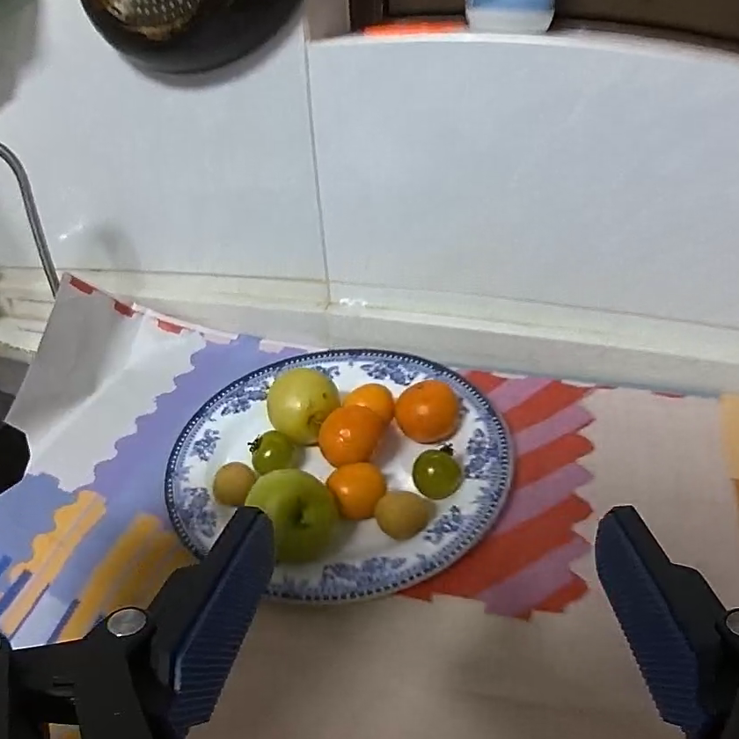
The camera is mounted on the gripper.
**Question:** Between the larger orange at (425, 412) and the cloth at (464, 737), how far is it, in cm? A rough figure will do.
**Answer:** 19 cm

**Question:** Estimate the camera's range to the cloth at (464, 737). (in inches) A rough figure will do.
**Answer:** 8 in

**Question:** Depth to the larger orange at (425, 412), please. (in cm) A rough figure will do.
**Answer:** 34 cm

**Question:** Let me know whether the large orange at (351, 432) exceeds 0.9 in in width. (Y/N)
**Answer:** Y

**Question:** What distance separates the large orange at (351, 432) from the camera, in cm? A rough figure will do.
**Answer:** 31 cm

